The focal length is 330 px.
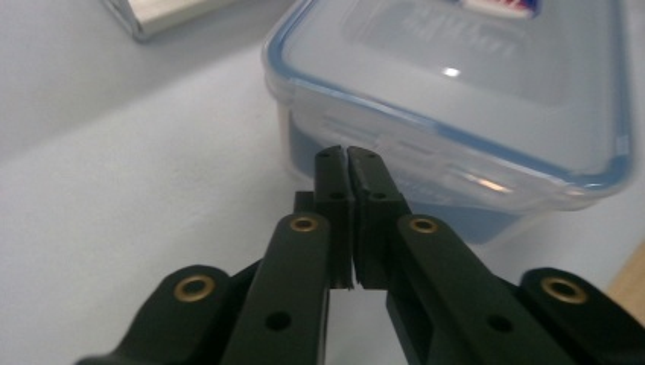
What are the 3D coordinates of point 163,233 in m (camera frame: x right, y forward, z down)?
(-0.071, 0.146, 0.022)

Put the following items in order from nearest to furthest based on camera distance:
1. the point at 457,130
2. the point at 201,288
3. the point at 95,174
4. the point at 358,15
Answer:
the point at 201,288, the point at 457,130, the point at 358,15, the point at 95,174

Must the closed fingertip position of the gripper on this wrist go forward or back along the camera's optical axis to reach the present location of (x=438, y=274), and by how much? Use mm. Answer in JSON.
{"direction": "back", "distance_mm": 50}

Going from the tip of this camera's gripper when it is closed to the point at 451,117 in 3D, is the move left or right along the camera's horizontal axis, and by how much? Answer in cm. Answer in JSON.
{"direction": "right", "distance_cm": 3.1}

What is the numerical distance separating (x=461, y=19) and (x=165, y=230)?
15.3 centimetres

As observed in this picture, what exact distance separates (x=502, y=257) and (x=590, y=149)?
69 mm

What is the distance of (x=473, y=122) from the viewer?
0.104 metres

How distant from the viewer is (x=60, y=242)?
0.140 meters

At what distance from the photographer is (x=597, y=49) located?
0.125m

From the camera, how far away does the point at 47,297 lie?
0.129 metres

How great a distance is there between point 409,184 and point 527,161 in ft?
0.111

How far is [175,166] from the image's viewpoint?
6.49 inches

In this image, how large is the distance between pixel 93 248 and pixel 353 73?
130mm

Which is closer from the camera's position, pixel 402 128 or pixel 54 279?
pixel 402 128

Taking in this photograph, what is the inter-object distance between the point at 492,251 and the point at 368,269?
0.096 m

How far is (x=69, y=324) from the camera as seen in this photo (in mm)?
125

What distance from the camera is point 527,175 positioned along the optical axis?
96 millimetres

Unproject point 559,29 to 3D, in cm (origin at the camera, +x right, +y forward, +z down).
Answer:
(9.3, 12.9, -6.0)

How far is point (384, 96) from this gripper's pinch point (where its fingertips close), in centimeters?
3.2

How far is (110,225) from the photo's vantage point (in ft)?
0.479

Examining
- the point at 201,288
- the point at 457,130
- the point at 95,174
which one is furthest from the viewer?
the point at 95,174

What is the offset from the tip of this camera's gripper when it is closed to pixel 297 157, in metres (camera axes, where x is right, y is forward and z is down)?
(-0.022, 0.042, -0.014)

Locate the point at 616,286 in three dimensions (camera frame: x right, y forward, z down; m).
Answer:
(0.135, 0.150, 0.048)

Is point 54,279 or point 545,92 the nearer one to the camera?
point 545,92

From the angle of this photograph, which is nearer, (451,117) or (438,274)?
(438,274)

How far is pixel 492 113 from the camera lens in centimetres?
10.6

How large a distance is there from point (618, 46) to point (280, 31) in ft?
0.428
